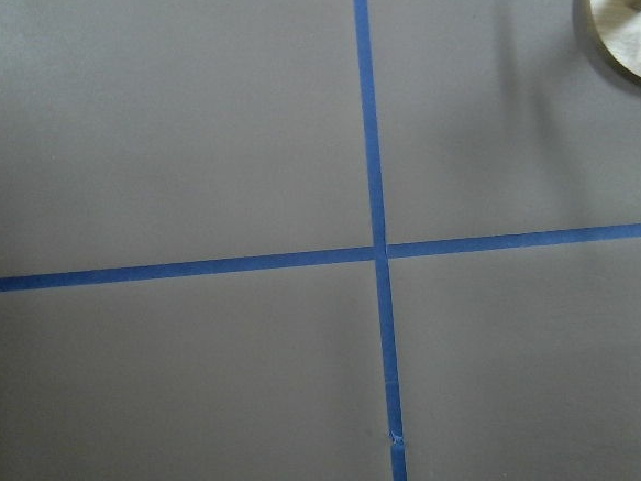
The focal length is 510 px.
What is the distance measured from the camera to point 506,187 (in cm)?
36.2

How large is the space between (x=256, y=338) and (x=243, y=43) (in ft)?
0.68

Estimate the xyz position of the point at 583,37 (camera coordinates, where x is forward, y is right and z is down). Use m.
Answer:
(0.364, 0.187, -0.144)

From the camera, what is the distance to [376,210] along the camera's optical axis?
0.36 metres

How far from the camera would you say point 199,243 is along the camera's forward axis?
359 millimetres

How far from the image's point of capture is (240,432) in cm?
35.6

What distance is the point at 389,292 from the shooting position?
1.179 ft

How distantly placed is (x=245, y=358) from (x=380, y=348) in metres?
0.10

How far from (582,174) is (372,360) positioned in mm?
199

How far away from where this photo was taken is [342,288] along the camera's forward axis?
1.178 feet

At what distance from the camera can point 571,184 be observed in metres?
0.36

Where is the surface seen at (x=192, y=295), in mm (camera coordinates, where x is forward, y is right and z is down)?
(358, -89, 39)

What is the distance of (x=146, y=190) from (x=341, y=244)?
142 millimetres

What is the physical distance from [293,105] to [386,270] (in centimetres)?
13.4

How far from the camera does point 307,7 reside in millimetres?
364

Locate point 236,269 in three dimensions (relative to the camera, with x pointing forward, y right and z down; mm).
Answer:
(359, -59, 20)

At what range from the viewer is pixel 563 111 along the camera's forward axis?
36.3cm

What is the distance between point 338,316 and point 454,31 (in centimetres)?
21.8
